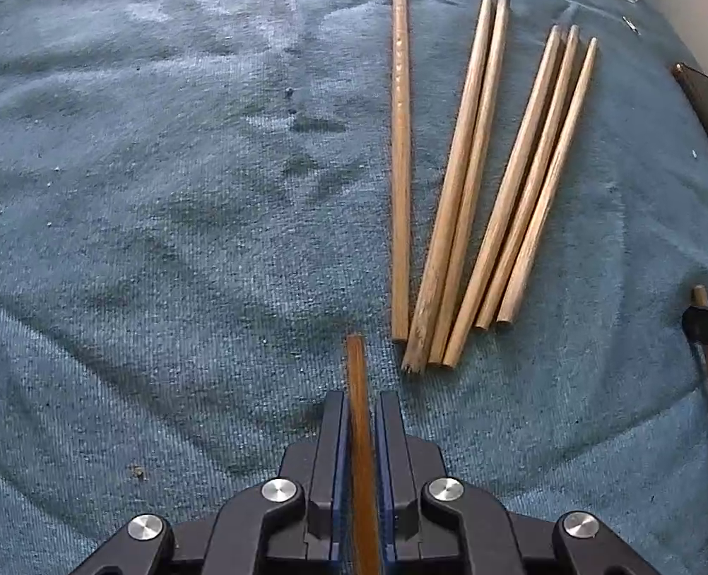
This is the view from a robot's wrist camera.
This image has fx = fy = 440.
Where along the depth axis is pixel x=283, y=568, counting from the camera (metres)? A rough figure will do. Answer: 0.07 metres
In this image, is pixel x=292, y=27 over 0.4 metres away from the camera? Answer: no
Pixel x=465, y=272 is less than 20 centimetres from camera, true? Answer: yes
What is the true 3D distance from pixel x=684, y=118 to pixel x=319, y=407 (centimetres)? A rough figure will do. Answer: 33 centimetres
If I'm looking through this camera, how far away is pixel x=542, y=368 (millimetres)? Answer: 147 millimetres
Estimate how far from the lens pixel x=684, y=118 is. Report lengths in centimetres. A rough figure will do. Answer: 24 centimetres
